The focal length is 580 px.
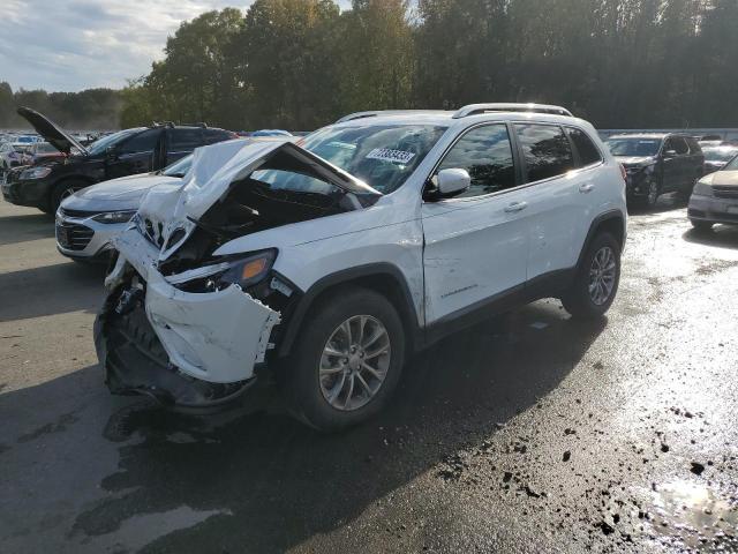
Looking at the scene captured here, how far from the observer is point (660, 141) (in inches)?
563

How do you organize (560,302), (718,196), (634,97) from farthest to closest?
(634,97)
(718,196)
(560,302)

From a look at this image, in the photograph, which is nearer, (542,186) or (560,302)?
(542,186)

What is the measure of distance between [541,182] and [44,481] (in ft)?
12.6

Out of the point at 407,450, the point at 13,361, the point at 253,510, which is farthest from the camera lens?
the point at 13,361

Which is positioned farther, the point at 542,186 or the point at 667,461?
the point at 542,186

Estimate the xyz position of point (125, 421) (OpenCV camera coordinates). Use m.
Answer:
(-1.50, 0.89, 3.57)

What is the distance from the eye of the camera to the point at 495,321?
5.43m

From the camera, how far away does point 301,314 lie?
3.01 meters

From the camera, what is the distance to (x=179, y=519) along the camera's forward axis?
2.67m

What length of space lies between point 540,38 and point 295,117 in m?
23.3

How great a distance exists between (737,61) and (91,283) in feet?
130

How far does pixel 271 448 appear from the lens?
327 centimetres

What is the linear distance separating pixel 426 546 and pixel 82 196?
6258 millimetres

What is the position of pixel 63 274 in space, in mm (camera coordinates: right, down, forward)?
(-3864, -37, 7355)

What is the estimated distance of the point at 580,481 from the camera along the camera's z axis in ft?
9.76

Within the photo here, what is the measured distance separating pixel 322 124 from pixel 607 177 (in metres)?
48.7

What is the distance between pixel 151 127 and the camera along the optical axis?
10867 millimetres

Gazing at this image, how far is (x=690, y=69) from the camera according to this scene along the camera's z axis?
36188 mm

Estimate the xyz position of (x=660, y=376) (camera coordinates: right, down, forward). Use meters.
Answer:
(2.12, 0.73, 4.23)

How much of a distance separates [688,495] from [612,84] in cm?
3934

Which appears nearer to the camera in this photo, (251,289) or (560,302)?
(251,289)

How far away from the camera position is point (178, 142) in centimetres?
1048
